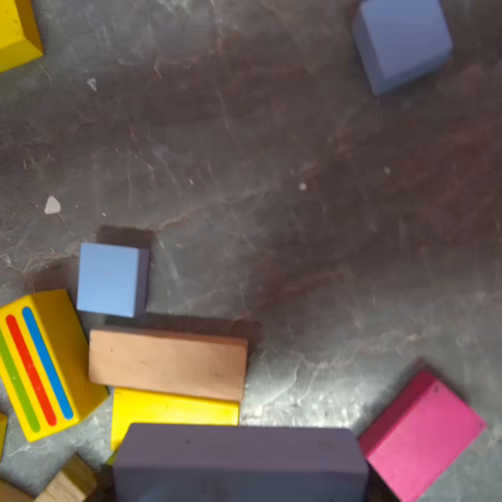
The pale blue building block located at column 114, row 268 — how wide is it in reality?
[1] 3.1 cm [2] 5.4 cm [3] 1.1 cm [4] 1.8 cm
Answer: 1
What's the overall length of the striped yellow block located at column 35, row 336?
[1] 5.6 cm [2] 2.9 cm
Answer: 1
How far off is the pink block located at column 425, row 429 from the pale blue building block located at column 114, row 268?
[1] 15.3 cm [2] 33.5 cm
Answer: 1
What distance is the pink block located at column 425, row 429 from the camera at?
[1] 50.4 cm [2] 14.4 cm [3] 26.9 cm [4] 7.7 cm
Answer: 2
